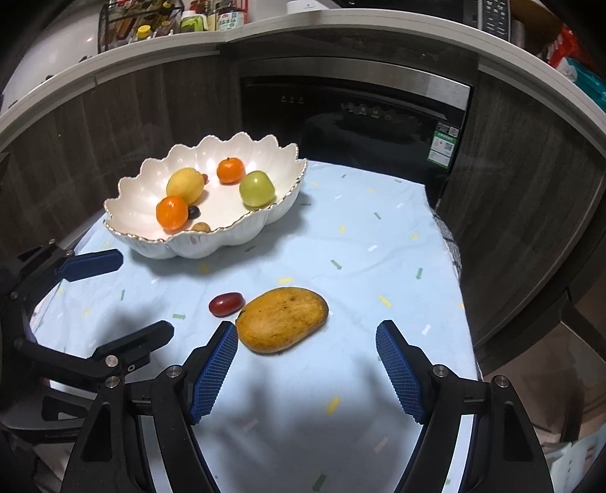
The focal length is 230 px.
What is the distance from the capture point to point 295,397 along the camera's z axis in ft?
0.503

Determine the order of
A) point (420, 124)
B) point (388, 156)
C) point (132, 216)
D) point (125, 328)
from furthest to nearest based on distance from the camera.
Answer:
point (388, 156)
point (420, 124)
point (132, 216)
point (125, 328)

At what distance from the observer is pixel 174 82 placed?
0.394m

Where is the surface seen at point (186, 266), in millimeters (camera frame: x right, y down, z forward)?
(-135, 5, 240)

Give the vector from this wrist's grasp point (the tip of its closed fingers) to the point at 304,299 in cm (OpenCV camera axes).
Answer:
(-0.2, -0.6, 5.5)

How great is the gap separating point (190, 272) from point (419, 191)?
1.171 feet

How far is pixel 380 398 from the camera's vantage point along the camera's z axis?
0.150m

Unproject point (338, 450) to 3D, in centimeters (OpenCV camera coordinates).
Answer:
(2.3, 13.3, 12.3)

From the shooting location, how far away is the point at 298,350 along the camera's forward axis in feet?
0.593

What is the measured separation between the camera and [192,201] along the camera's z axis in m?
0.295

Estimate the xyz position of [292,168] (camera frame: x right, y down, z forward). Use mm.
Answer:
(-19, -126, 301)

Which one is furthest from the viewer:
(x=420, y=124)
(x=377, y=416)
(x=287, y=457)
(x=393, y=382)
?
(x=420, y=124)

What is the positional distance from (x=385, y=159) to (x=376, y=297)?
0.348 m

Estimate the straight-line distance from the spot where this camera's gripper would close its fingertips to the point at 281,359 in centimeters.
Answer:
6.6

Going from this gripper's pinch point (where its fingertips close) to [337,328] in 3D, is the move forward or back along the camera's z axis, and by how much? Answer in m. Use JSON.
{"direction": "forward", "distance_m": 0.065}

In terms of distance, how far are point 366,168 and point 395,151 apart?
8.5 cm

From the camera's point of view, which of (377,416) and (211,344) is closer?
(211,344)

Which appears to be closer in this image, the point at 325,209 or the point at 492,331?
the point at 325,209

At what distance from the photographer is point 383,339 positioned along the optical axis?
106mm

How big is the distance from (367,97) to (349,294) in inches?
15.57

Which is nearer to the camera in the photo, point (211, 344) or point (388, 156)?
point (211, 344)

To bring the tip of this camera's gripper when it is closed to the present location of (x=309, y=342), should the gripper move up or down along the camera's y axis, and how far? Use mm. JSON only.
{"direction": "down", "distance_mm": 31}

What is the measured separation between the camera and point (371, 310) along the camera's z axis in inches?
8.15

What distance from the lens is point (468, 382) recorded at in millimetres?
65

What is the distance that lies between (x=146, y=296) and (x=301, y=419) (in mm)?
197

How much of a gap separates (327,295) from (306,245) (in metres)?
0.071

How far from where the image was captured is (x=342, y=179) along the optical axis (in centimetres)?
37.8
